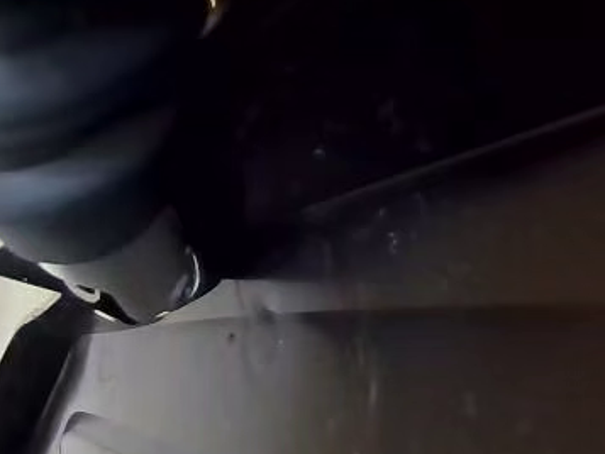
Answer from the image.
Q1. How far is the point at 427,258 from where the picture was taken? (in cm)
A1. 8.3 centimetres

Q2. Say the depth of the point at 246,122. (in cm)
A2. 11.3 centimetres

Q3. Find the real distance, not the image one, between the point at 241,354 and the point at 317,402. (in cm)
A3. 2.6 centimetres

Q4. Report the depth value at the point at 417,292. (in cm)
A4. 8.4 centimetres

